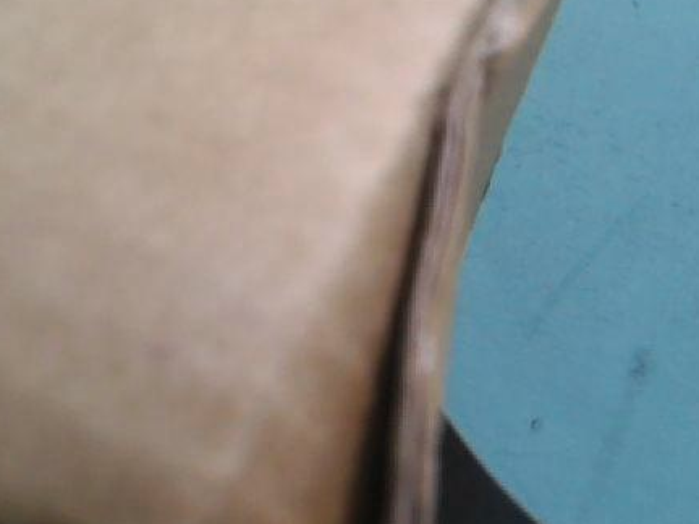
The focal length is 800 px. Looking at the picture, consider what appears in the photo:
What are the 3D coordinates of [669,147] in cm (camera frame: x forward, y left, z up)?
(27.4, -10.9, 3.9)

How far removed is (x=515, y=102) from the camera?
271 mm

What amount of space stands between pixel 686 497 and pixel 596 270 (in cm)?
6.8

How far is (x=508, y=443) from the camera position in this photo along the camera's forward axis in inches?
8.94

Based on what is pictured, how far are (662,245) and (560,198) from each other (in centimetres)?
3.5

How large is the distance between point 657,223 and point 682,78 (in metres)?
0.064

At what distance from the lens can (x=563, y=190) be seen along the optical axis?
0.867ft

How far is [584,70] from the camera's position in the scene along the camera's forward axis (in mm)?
287

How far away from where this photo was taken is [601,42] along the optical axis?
29.3 cm

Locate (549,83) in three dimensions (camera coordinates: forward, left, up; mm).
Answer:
(283, -71, 64)

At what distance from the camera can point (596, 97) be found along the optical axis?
281 millimetres

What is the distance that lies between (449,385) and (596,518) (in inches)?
2.01

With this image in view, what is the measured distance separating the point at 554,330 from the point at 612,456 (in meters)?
0.038

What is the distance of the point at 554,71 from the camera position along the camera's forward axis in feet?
0.937

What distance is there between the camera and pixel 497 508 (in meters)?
0.083

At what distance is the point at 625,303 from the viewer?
0.813 ft

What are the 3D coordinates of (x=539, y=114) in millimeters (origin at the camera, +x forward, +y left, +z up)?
(277, -66, 52)

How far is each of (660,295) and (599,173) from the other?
45mm
